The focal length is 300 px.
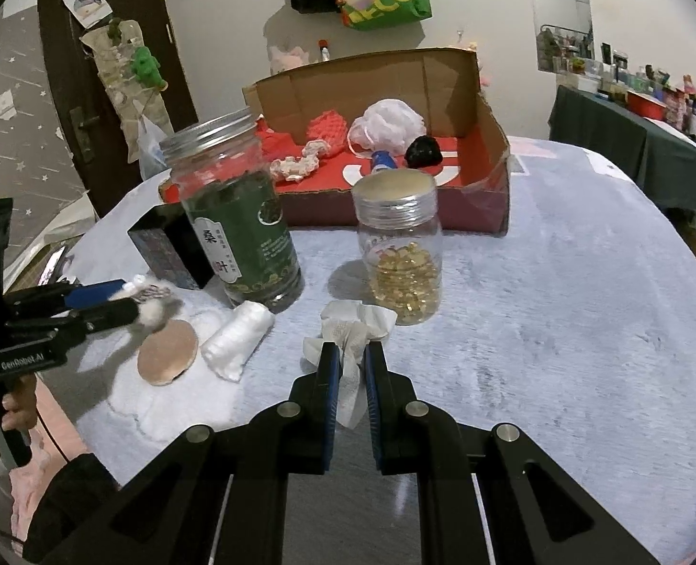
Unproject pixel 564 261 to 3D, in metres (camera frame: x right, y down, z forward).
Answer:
(0.156, -0.014, 0.171)

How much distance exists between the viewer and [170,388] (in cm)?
15.7

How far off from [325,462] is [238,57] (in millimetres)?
1627

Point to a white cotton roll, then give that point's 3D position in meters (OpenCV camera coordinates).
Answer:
(237, 344), at (-0.061, 0.034, 0.152)

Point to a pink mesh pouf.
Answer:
[385, 124]

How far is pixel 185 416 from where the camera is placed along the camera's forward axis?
0.141m

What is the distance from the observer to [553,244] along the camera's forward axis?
0.186 m

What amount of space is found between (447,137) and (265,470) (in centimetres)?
44.9

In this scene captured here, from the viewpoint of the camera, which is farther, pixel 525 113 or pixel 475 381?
pixel 525 113

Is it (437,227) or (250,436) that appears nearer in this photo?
(250,436)

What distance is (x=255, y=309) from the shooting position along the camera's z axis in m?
0.162

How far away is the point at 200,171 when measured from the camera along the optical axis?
127 millimetres

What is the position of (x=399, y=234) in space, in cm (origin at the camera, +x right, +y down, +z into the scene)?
(2.3, -2.2, 12.9)

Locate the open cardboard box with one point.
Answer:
(490, 129)

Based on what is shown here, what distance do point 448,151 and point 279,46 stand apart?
120.8 cm

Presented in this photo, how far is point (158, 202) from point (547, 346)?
569 mm

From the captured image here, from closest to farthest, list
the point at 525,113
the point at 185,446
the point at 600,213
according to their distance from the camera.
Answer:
1. the point at 185,446
2. the point at 600,213
3. the point at 525,113

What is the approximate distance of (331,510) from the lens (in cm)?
9.7

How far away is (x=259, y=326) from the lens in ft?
0.531

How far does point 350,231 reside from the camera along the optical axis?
0.790ft

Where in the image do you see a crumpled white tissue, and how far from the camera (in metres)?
(352,325), 0.131 metres

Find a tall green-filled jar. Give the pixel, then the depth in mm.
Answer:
(241, 229), 151 mm

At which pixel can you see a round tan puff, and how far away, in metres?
(167, 353), 0.164 metres
